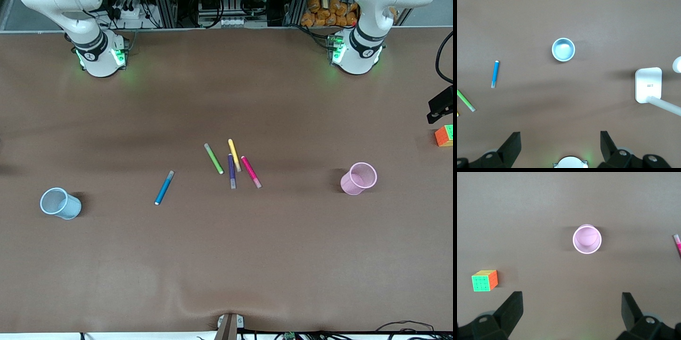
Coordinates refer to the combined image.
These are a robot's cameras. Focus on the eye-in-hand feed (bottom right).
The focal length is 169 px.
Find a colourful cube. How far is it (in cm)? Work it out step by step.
Pixel: (484, 281)
Opposite edges: (484, 270), (484, 291)
Span in pixels = 291 - 270 = 21 px
Physical span ≈ 7.8 cm
Depth = focal length × physical span / span in pixels = 169 × 7.8 / 21 = 62.8 cm
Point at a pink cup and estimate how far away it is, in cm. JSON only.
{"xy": [587, 239], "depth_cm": 62.4}
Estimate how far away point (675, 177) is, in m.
0.590
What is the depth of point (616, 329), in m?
0.692
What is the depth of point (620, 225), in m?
0.620
